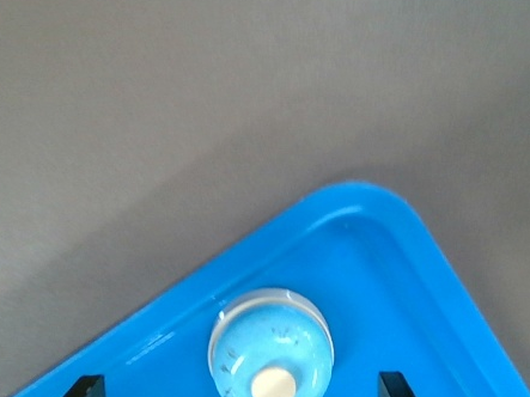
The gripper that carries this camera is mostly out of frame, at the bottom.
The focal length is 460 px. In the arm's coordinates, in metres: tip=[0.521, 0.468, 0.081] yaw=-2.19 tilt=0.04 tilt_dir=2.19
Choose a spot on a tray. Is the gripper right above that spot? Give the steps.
Tray: pixel (349, 248)
Going straight down, the gripper lands at: (248, 326)
Gap right in the picture ≈ 0.051 m
Gap up in the picture ≈ 0.029 m
Picture right, in the arm's axes = (cos(yaw), sin(yaw)) = (cos(-2.19), sin(-2.19)) = (-0.580, -0.814)
Picture up, in the arm's axes = (-sin(yaw), cos(yaw)) = (0.814, -0.580)
Move = gap right · picture right + gap up · picture up = 0.051 · (-0.580, -0.814) + 0.029 · (0.814, -0.580) = (-0.006, -0.058) m
New position = tip + move = (0.521, 0.468) + (-0.006, -0.058) = (0.515, 0.410) m
Distance to move = √((-0.006)² + (-0.058)²) = 0.058 m
Lined up (within 0.02 m)? 0.058 ≥ 0.02, so no
